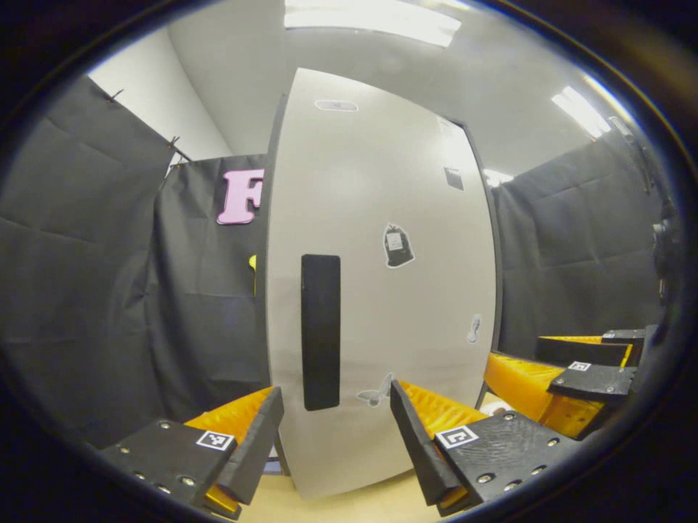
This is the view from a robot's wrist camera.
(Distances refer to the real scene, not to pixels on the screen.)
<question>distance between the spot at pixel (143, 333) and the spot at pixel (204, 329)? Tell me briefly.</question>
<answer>30.9 cm</answer>
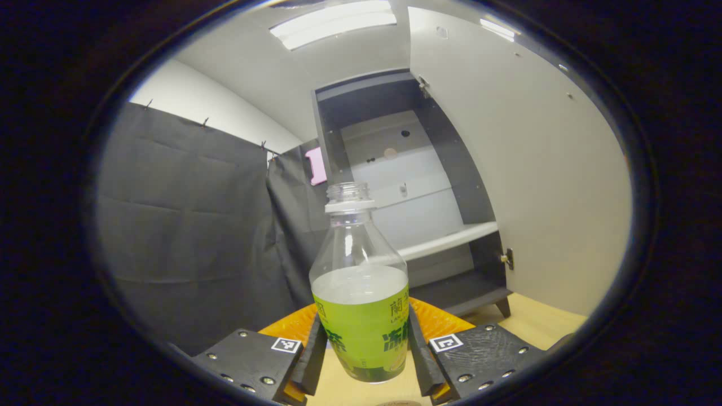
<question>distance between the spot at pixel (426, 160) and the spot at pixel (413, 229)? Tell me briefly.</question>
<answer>18.4 cm</answer>
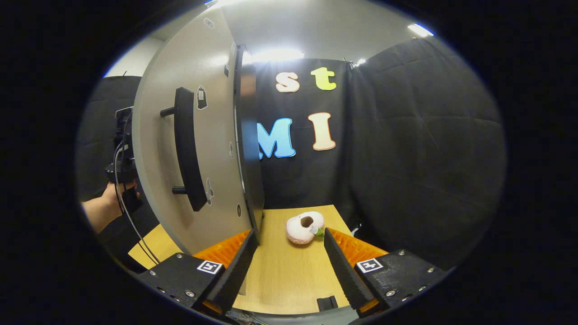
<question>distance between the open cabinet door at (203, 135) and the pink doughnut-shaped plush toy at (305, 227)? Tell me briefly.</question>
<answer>49.2 cm</answer>
